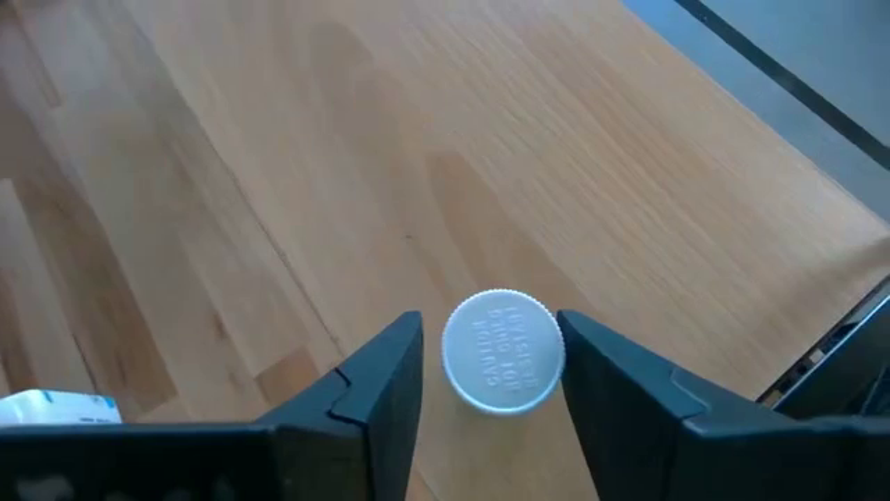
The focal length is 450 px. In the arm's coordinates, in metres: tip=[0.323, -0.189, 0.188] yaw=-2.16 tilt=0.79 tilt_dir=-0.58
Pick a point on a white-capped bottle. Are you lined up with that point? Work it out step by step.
White-capped bottle: pixel (501, 350)
Going straight down, the gripper lands at: (496, 329)
Error right in the image ≈ 0.001 m
Error up in the image ≈ -0.008 m
Image right, in the arm's axes = (cos(yaw), sin(yaw)) = (cos(-2.16), sin(-2.16)) = (-0.556, -0.831)
Image up, in the arm's axes = (-sin(yaw), cos(yaw)) = (0.831, -0.556)
Move = error right × image right + error up × image up = 0.001 × (-0.556, -0.831) + (-0.008) × (0.831, -0.556) = (-0.007, 0.004) m
Target = tip + move = (0.323, -0.189) + (-0.007, 0.004) = (0.316, -0.185) m
Length of the move = √((-0.007)² + 0.004²) = 0.008 m
Lined up (within 0.02 m)? 0.008 < 0.02, so yes
